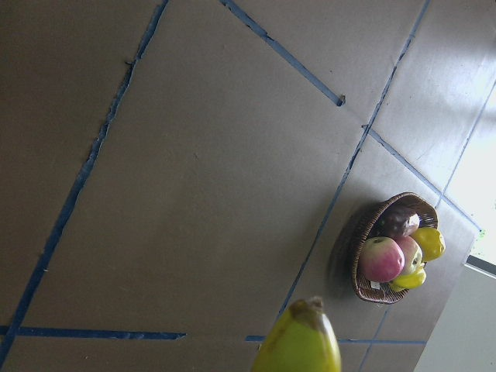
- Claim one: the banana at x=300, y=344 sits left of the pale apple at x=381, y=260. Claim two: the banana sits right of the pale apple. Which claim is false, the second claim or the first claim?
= the second claim
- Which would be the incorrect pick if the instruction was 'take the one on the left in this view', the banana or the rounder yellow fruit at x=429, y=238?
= the rounder yellow fruit
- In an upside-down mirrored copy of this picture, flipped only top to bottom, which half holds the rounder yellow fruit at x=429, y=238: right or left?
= right
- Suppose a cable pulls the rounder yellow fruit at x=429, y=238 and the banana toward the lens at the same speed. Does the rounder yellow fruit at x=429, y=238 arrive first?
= no
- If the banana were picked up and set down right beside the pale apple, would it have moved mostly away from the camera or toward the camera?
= away from the camera
